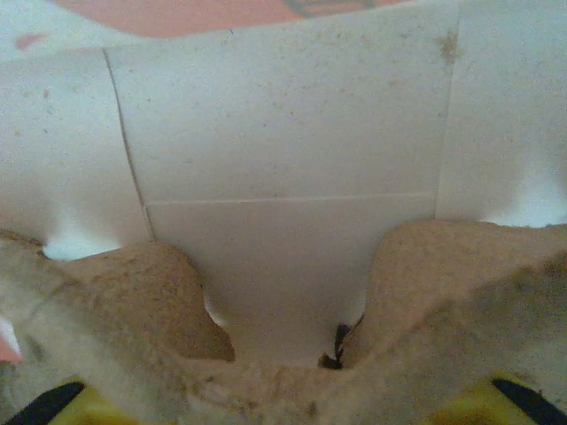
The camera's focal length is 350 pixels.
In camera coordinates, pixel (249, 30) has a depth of 7cm.
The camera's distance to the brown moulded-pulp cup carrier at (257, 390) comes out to 6cm.
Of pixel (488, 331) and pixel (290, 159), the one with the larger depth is pixel (290, 159).
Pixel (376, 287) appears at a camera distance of 8cm.
